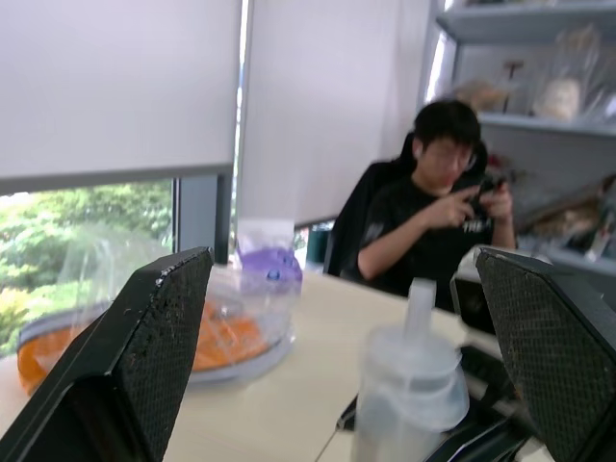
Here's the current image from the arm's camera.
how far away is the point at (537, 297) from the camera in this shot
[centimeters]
7.6 cm
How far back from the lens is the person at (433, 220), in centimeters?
96.5 cm
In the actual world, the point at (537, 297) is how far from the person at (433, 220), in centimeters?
93.2 cm
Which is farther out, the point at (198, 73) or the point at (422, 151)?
the point at (422, 151)
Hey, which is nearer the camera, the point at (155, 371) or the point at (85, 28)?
the point at (155, 371)
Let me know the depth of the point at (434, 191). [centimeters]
108.7 cm
